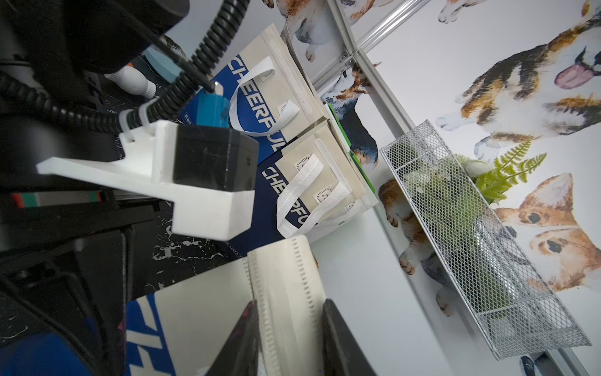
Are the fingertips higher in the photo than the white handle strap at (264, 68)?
no

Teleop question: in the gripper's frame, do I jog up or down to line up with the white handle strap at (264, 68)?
up

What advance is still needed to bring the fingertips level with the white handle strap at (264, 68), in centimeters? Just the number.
37.4

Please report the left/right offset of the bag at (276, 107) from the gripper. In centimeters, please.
3.3 to the left

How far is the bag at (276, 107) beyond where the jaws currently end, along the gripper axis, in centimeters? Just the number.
35.7

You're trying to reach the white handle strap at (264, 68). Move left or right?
left

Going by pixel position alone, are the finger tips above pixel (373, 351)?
yes

